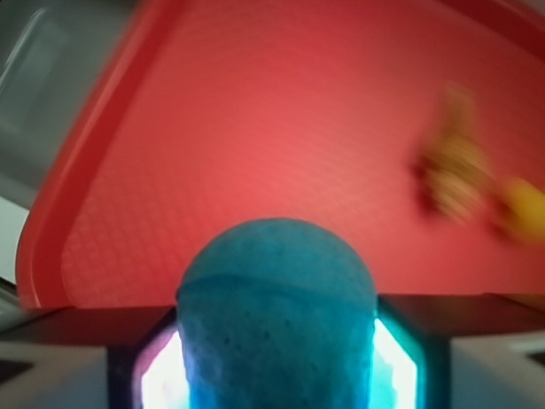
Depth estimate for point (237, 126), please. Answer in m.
Estimated at 0.210 m.

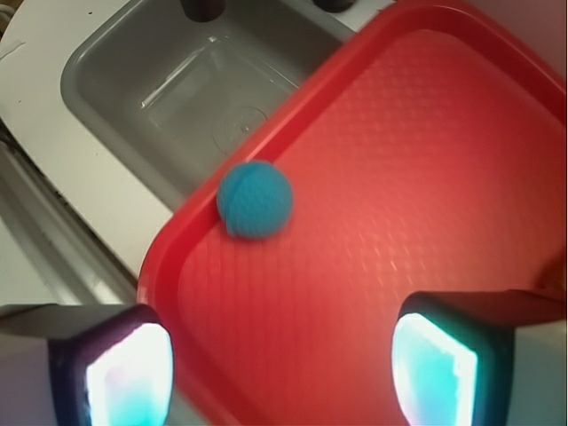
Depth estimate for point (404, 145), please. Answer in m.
Estimated at 0.209 m.

